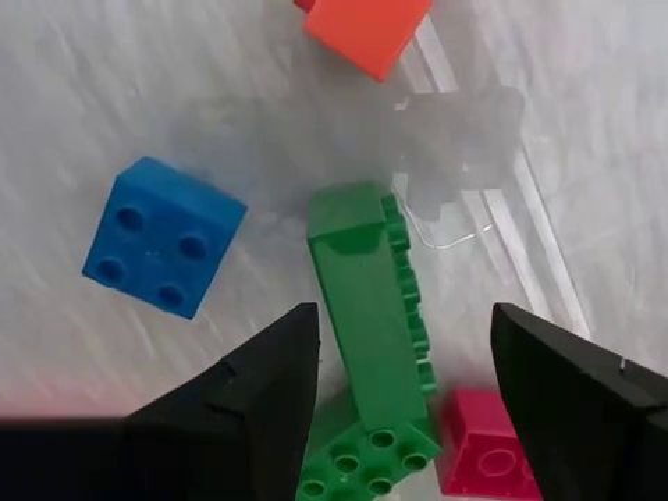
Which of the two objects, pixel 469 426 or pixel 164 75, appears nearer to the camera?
pixel 164 75

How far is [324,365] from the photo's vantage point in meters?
0.163

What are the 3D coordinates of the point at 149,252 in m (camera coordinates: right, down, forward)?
(-0.049, 0.001, 0.123)

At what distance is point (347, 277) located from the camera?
112 mm

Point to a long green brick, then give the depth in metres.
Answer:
(370, 334), 0.119 metres

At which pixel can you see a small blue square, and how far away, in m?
(164,238), 0.122 m

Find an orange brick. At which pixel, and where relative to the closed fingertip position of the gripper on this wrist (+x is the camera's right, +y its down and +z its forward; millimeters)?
(368, 32), offset (-9, -62, -18)

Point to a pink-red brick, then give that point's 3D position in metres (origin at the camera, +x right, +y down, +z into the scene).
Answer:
[482,446], at (0.050, 0.066, 0.149)

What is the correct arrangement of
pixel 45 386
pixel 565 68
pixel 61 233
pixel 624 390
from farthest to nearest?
pixel 45 386, pixel 61 233, pixel 565 68, pixel 624 390

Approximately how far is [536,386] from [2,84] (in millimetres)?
152

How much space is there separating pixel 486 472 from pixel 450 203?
0.094m

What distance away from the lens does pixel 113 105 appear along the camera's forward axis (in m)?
0.128

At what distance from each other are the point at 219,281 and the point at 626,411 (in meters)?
0.120

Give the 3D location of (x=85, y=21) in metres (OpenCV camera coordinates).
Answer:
(-0.064, -0.059, 0.119)

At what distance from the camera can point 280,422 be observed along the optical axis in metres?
0.078

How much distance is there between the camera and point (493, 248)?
0.145 metres

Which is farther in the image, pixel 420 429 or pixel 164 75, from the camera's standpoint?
pixel 420 429

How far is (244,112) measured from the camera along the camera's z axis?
128 mm

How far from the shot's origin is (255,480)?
66 mm

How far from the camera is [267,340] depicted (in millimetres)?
84

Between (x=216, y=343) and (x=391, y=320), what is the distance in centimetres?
7.2
